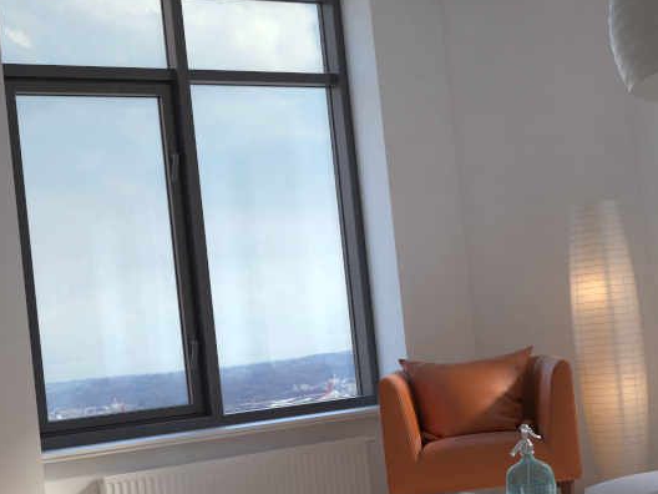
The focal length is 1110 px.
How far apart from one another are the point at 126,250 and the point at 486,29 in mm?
2323

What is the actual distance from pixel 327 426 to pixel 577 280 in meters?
1.54

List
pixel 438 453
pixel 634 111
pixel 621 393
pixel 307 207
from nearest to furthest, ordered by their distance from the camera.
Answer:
1. pixel 438 453
2. pixel 621 393
3. pixel 634 111
4. pixel 307 207

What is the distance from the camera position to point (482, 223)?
618 centimetres

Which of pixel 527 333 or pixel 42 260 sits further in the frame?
pixel 527 333

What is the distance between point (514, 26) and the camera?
243 inches

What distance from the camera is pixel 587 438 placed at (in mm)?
5927

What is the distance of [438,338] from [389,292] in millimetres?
371

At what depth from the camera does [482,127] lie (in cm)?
621

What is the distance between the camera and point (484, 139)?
621cm

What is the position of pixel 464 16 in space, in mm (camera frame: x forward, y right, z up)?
(6280, 764, 1290)

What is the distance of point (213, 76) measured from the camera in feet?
20.1

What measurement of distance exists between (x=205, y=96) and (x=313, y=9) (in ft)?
2.89

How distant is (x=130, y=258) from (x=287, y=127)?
3.89 ft

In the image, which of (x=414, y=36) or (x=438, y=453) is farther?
(x=414, y=36)

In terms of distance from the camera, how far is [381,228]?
6140 millimetres

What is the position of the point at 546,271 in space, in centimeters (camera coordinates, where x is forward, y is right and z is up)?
(605, 120, -13)

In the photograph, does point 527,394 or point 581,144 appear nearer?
point 527,394

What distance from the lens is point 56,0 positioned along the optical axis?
587 centimetres

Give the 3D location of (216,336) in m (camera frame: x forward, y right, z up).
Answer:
(6.01, -0.60, -0.48)

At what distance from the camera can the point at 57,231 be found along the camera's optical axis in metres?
5.72

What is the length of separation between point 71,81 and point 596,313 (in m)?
2.91

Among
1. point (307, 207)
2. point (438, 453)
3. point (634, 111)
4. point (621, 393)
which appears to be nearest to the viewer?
point (438, 453)
